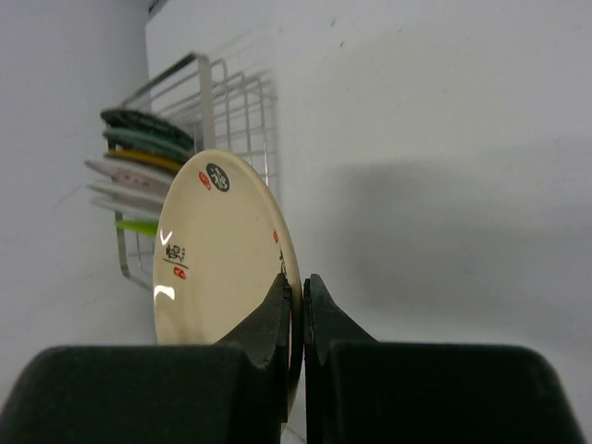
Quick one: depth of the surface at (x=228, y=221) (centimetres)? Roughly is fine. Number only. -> 19
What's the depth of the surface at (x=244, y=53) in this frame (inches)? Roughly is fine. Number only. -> 20
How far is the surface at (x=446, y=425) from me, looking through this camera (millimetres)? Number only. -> 30
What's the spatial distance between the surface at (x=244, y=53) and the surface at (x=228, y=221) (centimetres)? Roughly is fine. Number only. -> 39
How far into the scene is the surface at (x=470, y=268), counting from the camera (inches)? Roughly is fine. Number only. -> 11
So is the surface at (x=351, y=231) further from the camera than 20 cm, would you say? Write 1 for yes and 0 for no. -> 1
